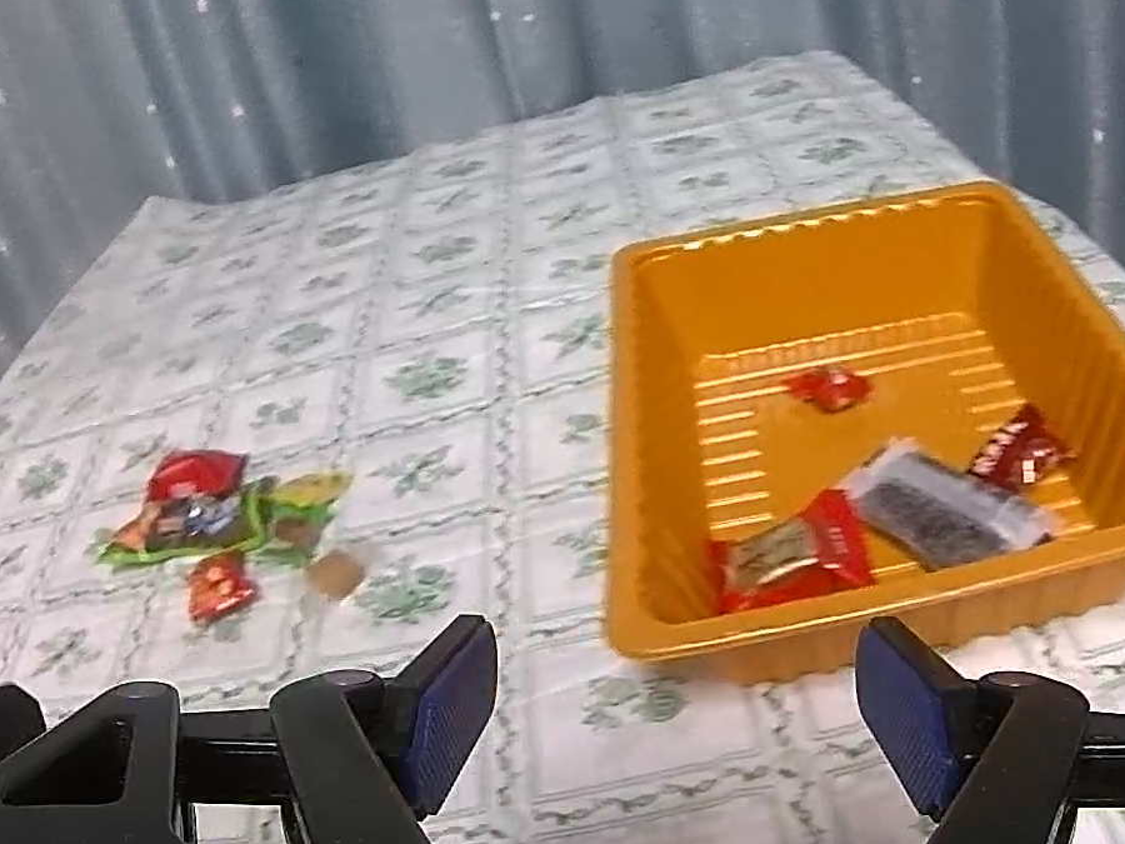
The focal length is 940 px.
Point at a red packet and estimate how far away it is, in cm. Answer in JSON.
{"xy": [814, 553], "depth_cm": 33.9}
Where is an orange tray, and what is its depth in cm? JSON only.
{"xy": [939, 294], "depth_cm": 49.0}
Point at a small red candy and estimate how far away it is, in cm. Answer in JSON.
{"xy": [835, 389], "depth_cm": 43.9}
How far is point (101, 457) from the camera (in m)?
0.550
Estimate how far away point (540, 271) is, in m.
0.620
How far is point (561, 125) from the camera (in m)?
0.868
